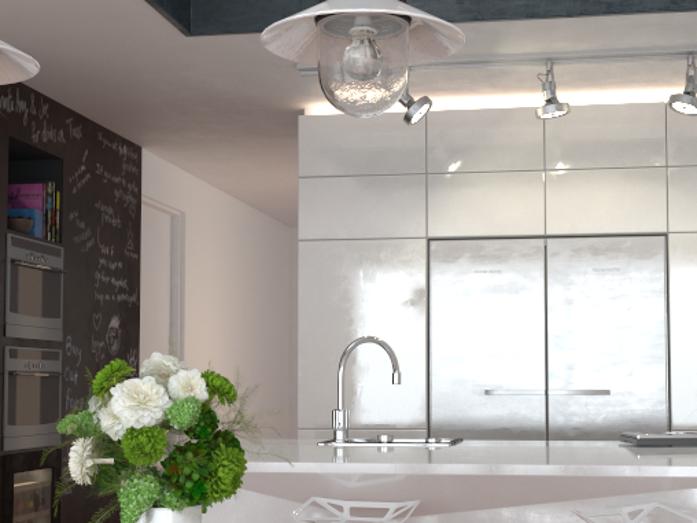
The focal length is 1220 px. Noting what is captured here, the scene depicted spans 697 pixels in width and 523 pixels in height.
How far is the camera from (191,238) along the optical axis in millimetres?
8050

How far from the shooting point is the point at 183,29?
4.79 m

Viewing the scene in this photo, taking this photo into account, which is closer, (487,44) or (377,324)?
(487,44)

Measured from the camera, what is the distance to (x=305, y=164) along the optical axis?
19.6 ft

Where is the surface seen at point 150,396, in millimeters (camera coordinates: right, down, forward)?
(-350, 238, 2150)

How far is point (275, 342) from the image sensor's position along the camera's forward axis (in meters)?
10.1

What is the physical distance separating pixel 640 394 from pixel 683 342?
0.31 meters

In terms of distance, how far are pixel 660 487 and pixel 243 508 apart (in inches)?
52.5

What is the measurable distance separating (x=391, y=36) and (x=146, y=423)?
2.64 feet

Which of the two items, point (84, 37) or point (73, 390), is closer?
point (84, 37)

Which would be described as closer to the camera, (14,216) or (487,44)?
(487,44)

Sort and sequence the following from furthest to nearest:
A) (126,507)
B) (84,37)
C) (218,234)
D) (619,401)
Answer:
1. (218,234)
2. (619,401)
3. (84,37)
4. (126,507)

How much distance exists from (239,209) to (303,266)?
3.33 m

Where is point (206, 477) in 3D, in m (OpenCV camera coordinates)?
(-0.25, 0.38, 2.14)

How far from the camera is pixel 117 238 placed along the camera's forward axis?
6.76 m

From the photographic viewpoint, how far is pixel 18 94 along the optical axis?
563 centimetres

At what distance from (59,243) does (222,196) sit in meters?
2.82

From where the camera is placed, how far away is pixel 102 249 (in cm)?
655

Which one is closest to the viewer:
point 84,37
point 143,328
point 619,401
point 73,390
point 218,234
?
point 84,37

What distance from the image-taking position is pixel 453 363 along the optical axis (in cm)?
576

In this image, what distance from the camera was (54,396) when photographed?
589cm

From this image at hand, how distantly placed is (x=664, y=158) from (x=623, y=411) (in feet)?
3.91

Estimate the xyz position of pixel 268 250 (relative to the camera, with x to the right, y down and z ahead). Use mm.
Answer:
(-655, -88, 9986)
